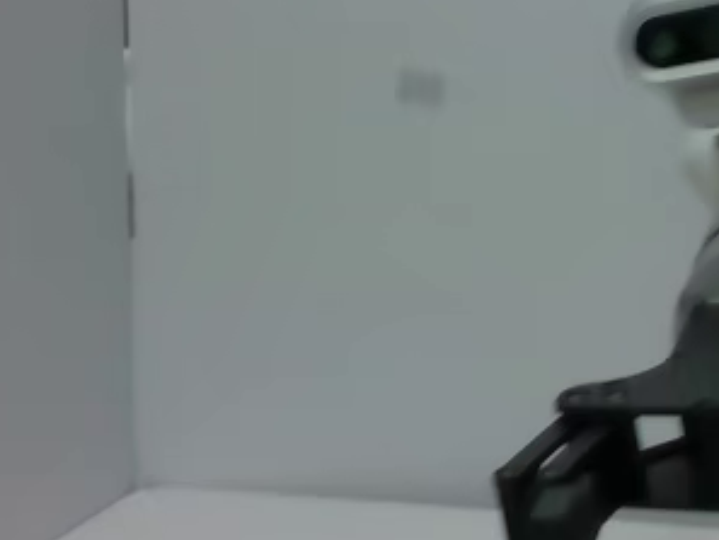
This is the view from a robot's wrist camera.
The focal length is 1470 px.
[request] Along the viewing direction, how far away is the surface at 323,485 in centimetres? Reply in plain English.
[reply] Roughly 98.9 cm from the viewpoint.
[request] How far is it from the surface at 68,487 over to the surface at 473,221 in centimetres? Reply in plain English.
[reply] About 30.5 cm apart.
[request] How far is the surface at 444,66 from me, looking through this camera in centimetres? Reply in plain English.
[reply] 94.3 cm or so.
[request] So is the surface at 88,420 further from the camera than 200 cm, would you say? Reply YES or NO.
[reply] NO
[request] Please report the distance between the lens and the surface at 66,151. Give it in centimetres. Reply in plain English.
[reply] 91.7 cm or so.
[request] I want to know how far the surface at 473,221 is from the camera. Give it in centimetres. Reply in plain English.
[reply] Estimated at 94.8 cm.
[request] The surface at 68,487 — depth in centimetres? Reply in plain English.
[reply] Around 92.8 cm.
[request] Could you estimate how far the surface at 340,119 is from the camera in centimetres? Reply in plain English.
[reply] About 96.4 cm.
